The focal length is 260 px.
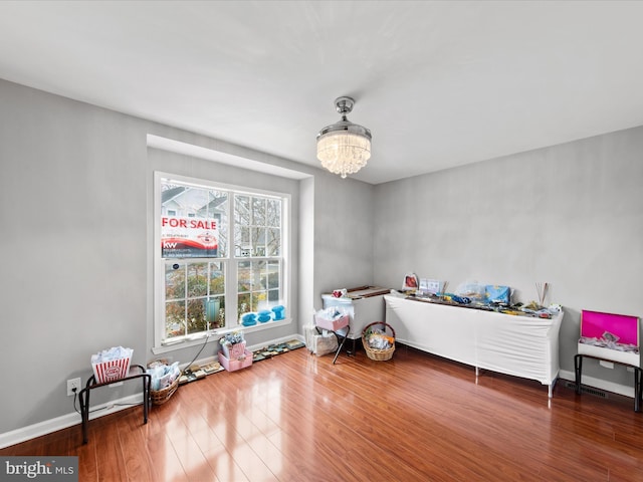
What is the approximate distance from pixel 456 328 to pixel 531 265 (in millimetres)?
1161

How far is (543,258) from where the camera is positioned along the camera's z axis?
3.00 meters

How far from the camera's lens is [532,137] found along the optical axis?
8.91 ft

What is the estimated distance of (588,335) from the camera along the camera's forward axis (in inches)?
105

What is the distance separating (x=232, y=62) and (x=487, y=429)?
3254mm

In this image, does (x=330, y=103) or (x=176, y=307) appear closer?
(x=330, y=103)

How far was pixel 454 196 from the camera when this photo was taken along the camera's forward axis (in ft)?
12.2

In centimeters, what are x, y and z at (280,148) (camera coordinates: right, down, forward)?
(-48, -110, 308)

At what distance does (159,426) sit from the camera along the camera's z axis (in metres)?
2.07

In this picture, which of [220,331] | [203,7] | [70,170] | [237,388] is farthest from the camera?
[220,331]

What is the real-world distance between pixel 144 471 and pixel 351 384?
1801mm

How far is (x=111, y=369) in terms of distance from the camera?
80.4 inches

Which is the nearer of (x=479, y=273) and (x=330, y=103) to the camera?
(x=330, y=103)

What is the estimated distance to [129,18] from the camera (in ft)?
4.32

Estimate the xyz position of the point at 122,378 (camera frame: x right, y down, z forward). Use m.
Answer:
(-1.61, 1.11, 2.09)

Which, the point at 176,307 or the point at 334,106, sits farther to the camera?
the point at 176,307

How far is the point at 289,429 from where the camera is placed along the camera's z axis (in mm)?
2037

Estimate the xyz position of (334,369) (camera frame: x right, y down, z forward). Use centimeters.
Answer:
(15, 151, 307)

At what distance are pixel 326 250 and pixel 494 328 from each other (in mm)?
2285

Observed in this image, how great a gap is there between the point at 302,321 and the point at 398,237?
81.9 inches

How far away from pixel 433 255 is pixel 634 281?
1952 mm

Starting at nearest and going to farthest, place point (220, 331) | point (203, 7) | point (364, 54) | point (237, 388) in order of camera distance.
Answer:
1. point (203, 7)
2. point (364, 54)
3. point (237, 388)
4. point (220, 331)

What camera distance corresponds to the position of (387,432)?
2014 mm
